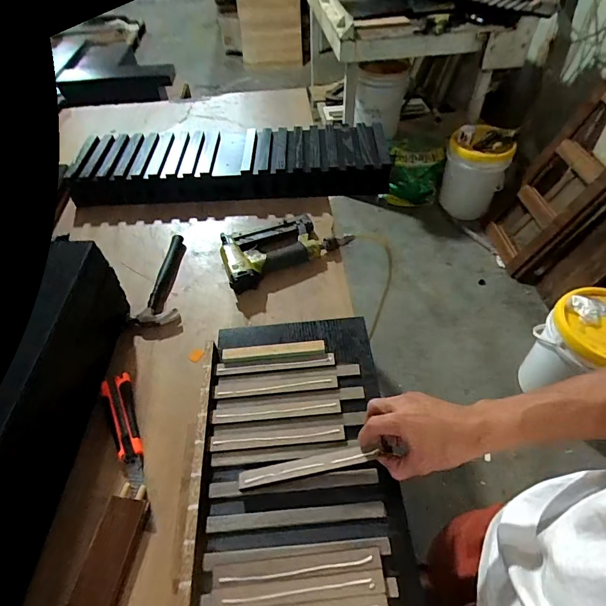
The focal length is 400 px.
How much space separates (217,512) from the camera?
18.13 inches

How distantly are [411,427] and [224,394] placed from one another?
265 mm

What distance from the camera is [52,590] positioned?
442mm

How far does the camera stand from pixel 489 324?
175.5cm

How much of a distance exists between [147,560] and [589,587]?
1.399 feet

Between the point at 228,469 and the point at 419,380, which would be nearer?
the point at 228,469

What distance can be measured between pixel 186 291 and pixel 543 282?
178.0 cm

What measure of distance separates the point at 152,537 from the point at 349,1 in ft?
7.212

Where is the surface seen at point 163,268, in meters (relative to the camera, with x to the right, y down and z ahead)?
(-0.257, -0.063, 0.731)

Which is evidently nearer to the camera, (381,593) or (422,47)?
(381,593)

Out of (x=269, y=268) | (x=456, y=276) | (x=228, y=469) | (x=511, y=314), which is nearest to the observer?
(x=228, y=469)

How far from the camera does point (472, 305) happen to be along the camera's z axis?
1.836 m

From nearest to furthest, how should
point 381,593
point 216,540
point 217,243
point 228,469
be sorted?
point 381,593
point 216,540
point 228,469
point 217,243

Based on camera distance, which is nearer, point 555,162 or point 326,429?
point 326,429

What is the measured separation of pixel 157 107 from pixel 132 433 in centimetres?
91.4

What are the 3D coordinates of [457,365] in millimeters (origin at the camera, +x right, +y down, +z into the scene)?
(635, 256, 1634)

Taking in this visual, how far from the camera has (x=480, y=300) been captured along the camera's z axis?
186.6 centimetres

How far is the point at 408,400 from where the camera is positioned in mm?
431

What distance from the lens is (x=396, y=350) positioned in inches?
65.83

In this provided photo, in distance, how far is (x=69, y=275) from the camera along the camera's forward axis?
1.854ft

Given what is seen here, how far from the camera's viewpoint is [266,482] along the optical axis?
1.530ft

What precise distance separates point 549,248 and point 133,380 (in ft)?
6.175

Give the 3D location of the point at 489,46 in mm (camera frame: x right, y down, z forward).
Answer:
(848, -1161, 1802)
